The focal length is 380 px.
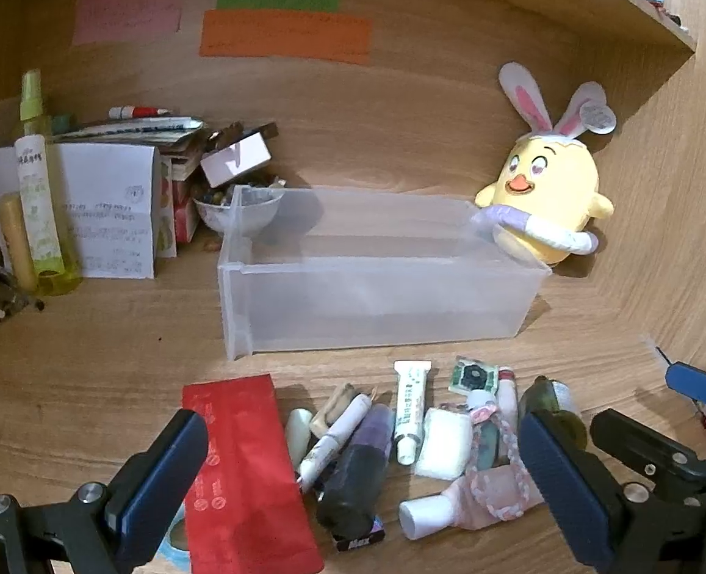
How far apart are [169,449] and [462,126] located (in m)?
0.515

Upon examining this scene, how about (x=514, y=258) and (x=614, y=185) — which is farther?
(x=614, y=185)

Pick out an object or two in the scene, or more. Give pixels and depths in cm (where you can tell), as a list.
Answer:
- purple-and-black tube (357, 472): 15.9 cm
- clear plastic bin (376, 284)
- pink tube (461, 497): 16.5 cm
- white tube (409, 406): 21.6 cm
- yellow plush chick (547, 198): 39.5 cm
- green spray bottle (38, 186)

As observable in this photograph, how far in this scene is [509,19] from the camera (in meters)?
0.389

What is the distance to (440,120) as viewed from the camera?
466 mm

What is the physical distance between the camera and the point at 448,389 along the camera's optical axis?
0.849 feet

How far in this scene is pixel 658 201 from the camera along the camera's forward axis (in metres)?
0.333

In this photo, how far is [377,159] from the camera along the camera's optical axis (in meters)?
0.482

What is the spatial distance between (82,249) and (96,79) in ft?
0.748

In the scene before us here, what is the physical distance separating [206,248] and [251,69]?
0.223 metres

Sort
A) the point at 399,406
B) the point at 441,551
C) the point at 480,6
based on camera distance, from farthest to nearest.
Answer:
the point at 480,6, the point at 399,406, the point at 441,551

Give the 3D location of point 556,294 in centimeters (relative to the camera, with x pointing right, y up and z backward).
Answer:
(24.7, -0.6, -41.0)

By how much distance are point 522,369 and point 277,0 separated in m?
0.474

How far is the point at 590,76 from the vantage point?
407 mm

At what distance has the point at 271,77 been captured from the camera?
0.397m

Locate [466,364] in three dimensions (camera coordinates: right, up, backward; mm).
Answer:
(85, -58, -269)

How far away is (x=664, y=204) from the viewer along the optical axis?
1.060 ft

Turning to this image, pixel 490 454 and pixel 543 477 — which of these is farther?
pixel 490 454
